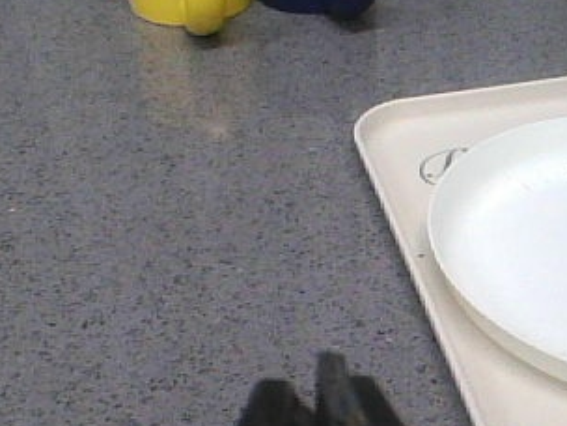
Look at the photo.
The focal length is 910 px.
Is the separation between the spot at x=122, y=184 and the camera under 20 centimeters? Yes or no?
no
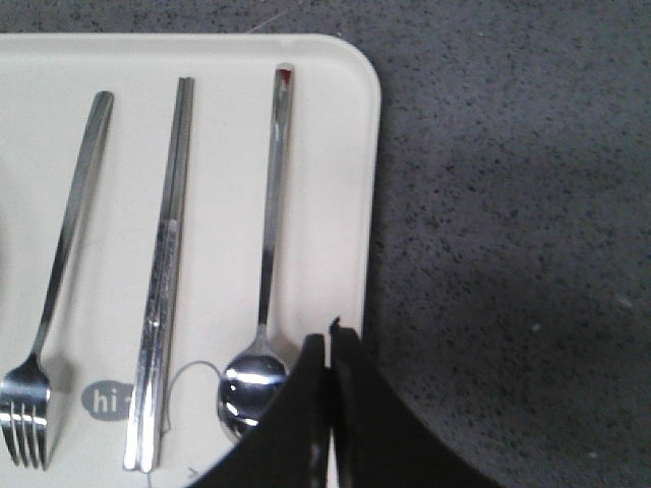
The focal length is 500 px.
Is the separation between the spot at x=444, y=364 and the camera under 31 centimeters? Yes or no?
yes
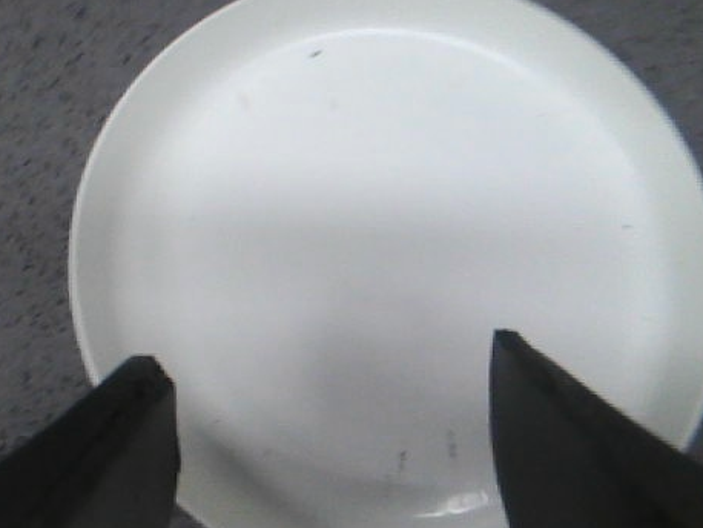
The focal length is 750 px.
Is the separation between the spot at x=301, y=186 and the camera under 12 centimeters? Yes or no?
no
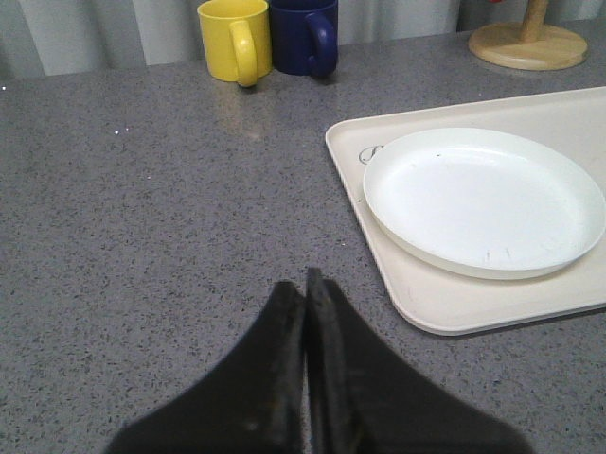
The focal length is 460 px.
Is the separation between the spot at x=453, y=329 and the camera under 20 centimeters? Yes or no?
no
